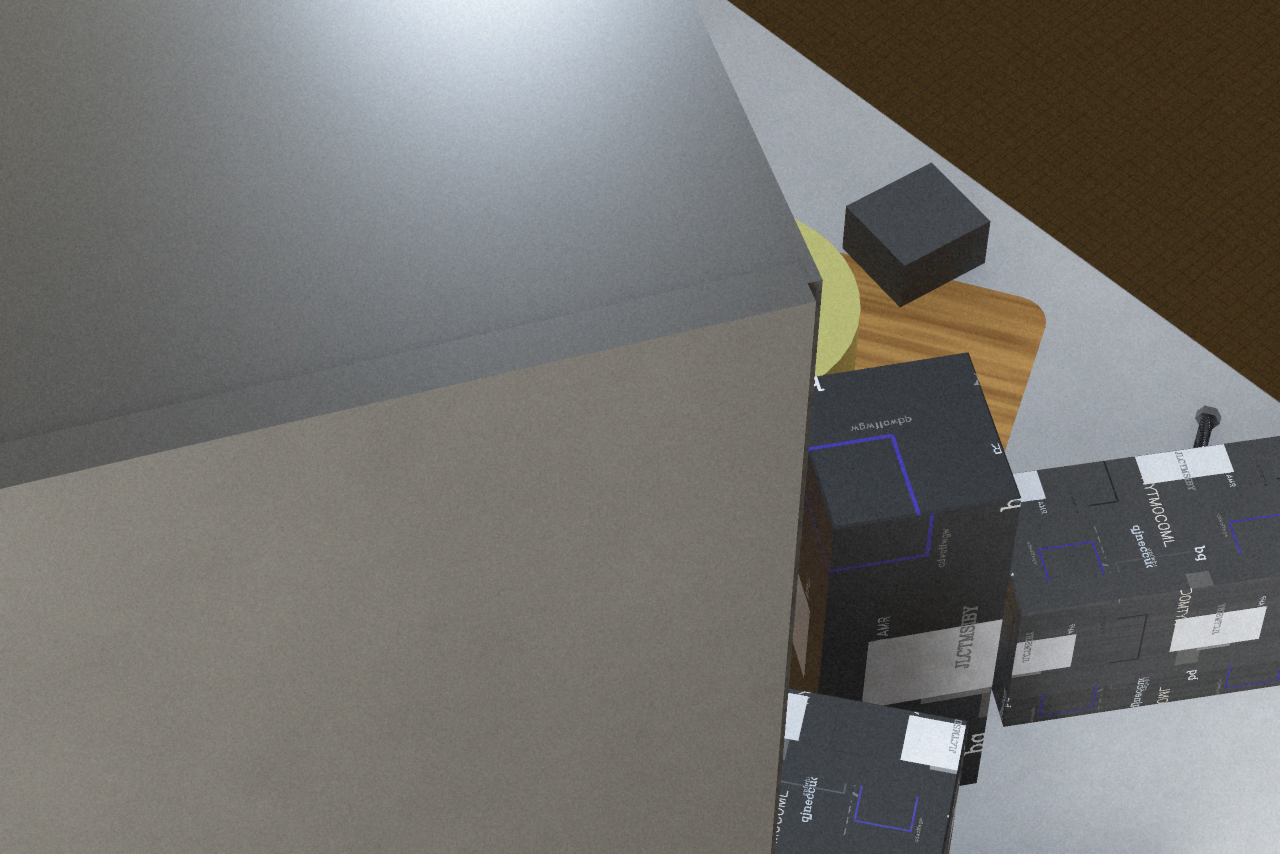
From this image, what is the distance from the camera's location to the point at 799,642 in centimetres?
140.6

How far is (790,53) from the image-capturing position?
1718 millimetres

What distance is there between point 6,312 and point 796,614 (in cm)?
68.4

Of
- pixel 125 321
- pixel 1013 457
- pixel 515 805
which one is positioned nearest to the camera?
pixel 125 321

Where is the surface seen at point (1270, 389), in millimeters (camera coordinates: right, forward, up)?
(426, 2484, 25)

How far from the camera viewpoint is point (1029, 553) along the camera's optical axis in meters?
1.44

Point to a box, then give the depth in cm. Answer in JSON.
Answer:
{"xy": [905, 543], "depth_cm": 132.4}

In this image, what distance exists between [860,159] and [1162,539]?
0.30m

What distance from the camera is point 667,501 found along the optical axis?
0.80m

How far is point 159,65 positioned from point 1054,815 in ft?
2.44

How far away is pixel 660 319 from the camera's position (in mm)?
754

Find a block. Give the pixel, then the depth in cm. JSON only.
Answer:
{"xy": [915, 234], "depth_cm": 160.9}

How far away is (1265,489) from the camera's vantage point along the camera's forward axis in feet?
4.79

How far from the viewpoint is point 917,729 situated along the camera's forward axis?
4.040 ft

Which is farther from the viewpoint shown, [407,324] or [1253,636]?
[1253,636]

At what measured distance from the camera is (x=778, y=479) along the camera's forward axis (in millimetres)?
801

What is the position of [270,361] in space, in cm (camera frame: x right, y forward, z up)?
(-7.5, 74.6, 1.3)

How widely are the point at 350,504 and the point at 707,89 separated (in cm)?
12.2
